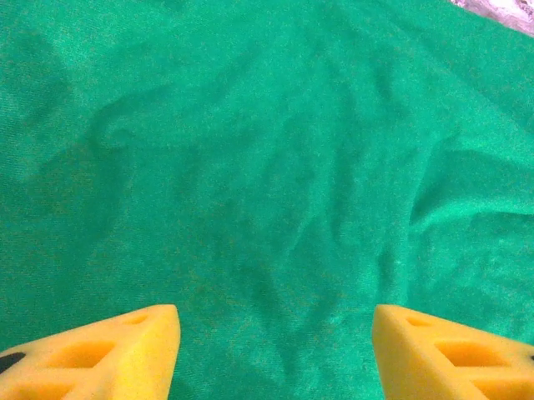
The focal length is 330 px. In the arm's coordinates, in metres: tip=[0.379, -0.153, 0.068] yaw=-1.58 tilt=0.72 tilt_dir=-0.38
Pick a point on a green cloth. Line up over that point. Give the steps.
Green cloth: at (275, 168)
Going straight down, the gripper lands at: (242, 308)
Gap right in the picture ≈ 0.013 m
Gap up in the picture ≈ 0.061 m
Picture right, in the arm's axes = (cos(yaw), sin(yaw)) = (cos(-1.58), sin(-1.58)) = (-0.009, -1.000)
Picture up, in the arm's axes = (-sin(yaw), cos(yaw)) = (1.000, -0.009)
Move = gap right * picture right + gap up * picture up = 0.013 * (-0.009, -1.000) + 0.061 * (1.000, -0.009) = (0.061, -0.014) m
New position = tip + move = (0.379, -0.153) + (0.061, -0.014) = (0.440, -0.167) m
Length of the move = sqrt(0.061^2 + (-0.014)^2) = 0.063 m
Lined up to begin with (within 0.02 m)? 0.063 >= 0.02, so no
